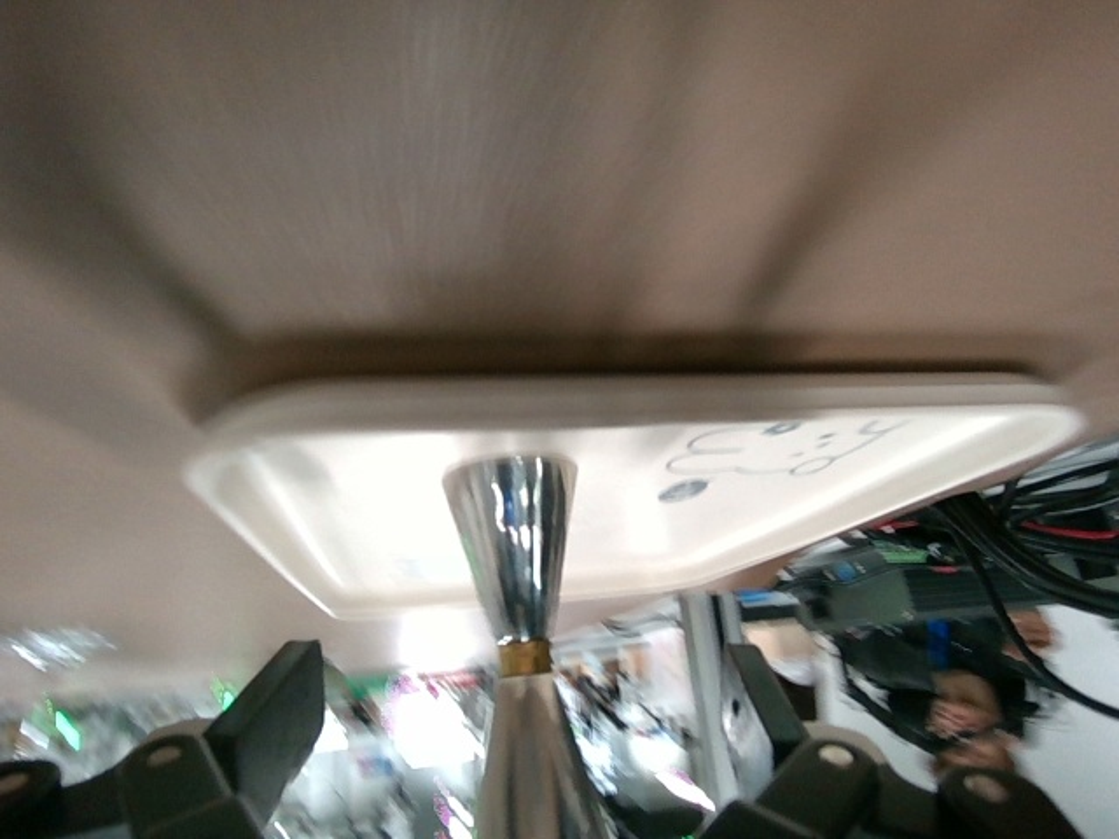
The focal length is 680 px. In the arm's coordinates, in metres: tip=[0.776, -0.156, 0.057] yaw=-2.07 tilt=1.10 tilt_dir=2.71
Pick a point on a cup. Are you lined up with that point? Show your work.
Cup: pixel (509, 544)
Spot straight below the gripper: (506, 533)
Offset right in the image ≈ 0.001 m
Offset up in the image ≈ -0.004 m
Image right, in the arm's axes = (cos(yaw), sin(yaw)) = (cos(-2.07), sin(-2.07)) = (-0.479, -0.878)
Image up, in the arm's axes = (-sin(yaw), cos(yaw)) = (0.878, -0.479)
Move = offset right * image right + offset up * image up = 0.001 * (-0.479, -0.878) + (-0.004) * (0.878, -0.479) = (-0.004, 0.001) m
New position = tip + move = (0.776, -0.156) + (-0.004, 0.001) = (0.772, -0.155) m
Length of the move = sqrt((-0.004)^2 + 0.001^2) = 0.004 m
Lined up (within 0.02 m)? 0.004 < 0.02, so yes
